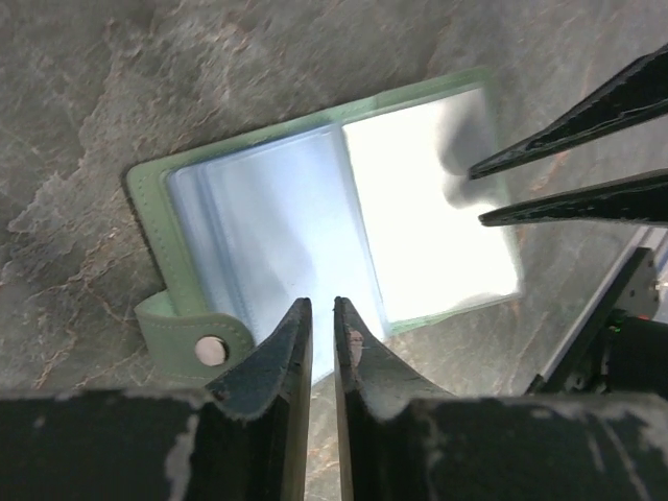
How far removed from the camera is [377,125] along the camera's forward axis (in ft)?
0.60

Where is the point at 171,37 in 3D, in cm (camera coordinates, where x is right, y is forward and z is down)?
(-5.2, 14.3, -6.8)

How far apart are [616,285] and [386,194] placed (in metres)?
0.28

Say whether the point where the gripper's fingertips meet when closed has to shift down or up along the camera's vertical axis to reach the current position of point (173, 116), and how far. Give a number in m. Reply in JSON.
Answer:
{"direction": "up", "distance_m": 0.063}

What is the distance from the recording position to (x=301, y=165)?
165mm

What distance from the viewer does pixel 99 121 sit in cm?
13.3

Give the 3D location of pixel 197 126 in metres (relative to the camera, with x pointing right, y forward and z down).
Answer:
(-0.046, 0.151, -0.042)

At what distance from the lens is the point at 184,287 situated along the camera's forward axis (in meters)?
0.15

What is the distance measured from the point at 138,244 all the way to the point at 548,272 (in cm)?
26.1

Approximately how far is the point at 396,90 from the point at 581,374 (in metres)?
0.26

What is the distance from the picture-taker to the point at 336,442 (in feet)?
0.67

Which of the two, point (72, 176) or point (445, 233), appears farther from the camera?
point (445, 233)

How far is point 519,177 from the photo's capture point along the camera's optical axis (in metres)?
0.27

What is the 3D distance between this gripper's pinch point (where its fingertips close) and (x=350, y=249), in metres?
0.04

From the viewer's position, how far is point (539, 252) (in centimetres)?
29.3

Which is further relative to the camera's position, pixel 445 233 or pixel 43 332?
pixel 445 233

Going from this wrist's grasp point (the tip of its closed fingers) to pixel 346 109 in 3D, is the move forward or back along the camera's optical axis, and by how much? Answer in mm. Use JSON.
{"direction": "forward", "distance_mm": 33}

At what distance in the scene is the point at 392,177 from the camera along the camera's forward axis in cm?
18.9

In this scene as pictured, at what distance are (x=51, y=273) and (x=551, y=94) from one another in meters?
0.29

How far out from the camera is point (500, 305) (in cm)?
27.2

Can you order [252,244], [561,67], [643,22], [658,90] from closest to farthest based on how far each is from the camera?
[658,90] → [252,244] → [561,67] → [643,22]

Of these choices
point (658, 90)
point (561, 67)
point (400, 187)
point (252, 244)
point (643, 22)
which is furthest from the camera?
point (643, 22)

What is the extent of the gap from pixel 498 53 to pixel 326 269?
0.16 meters

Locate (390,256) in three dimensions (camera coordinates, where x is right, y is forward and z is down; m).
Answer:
(0.025, 0.197, 0.003)

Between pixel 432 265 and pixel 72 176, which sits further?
pixel 432 265

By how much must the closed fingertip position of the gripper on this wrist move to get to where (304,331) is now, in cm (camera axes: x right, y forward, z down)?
(-0.3, -3.6, 0.1)

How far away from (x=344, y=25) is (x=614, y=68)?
0.25 meters
